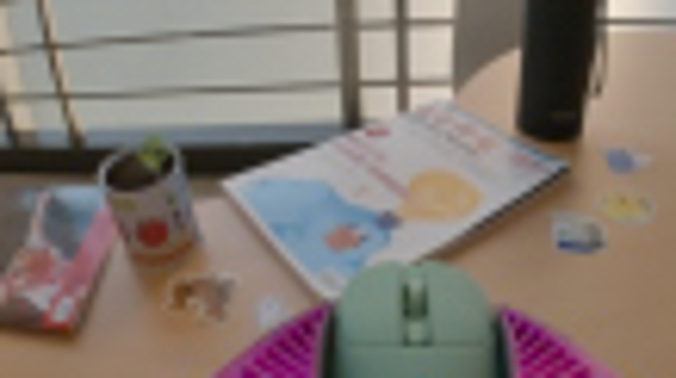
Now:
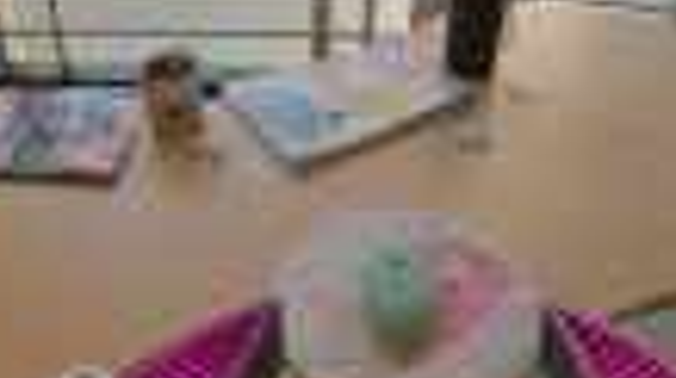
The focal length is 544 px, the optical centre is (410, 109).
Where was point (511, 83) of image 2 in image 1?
[607, 145]
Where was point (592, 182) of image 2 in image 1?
out of view
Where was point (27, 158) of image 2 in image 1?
out of view
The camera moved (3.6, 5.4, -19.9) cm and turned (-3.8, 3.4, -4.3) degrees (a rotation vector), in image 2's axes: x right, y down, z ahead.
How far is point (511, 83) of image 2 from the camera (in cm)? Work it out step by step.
Match in image 1: (607, 145)
Lens distortion: too large to triangulate
Estimated depth ≈ 80.2 cm
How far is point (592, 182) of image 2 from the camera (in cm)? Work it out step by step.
Match in image 1: out of view, so can't triangulate
Estimated depth ≈ 60.4 cm
